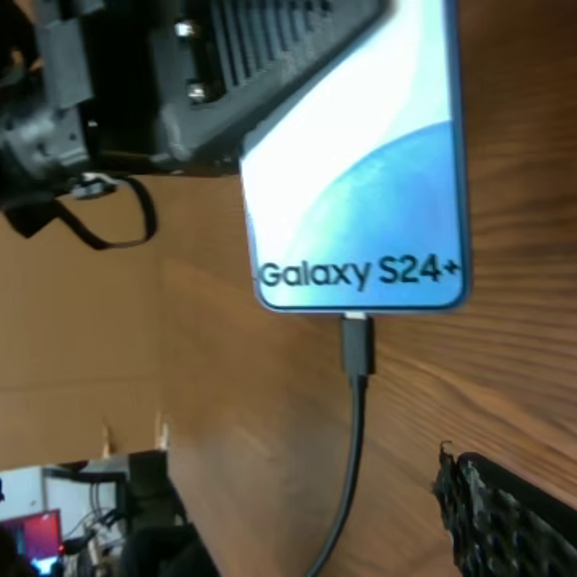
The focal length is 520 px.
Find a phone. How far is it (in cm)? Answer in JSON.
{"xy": [353, 159], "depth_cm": 16.9}
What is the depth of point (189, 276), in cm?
77.0
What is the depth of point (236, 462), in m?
0.630
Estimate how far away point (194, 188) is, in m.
0.729
